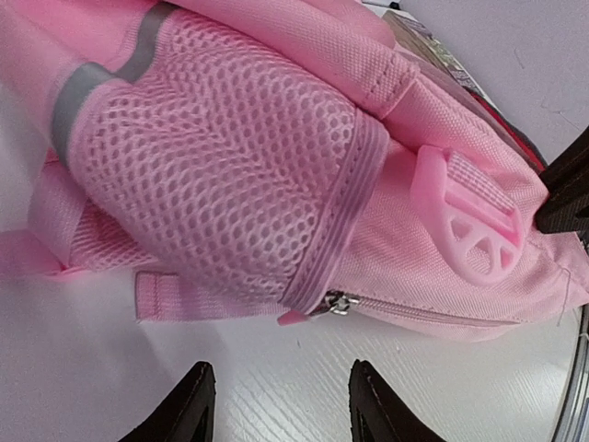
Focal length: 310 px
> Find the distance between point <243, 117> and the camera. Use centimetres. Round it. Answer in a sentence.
The depth of point <243, 117> is 8 cm.
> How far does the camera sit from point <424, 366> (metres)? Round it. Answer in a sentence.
Point <424, 366> appears at a camera distance of 0.20 m.
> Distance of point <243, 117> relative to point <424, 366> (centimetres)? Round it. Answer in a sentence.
Going straight from point <424, 366> to point <243, 117> covers 22 cm.
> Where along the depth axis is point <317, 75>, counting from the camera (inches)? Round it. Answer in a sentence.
Measured from the camera, point <317, 75> is 3 in away.
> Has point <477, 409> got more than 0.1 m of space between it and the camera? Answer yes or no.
yes
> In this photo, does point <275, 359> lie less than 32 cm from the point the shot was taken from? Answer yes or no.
yes
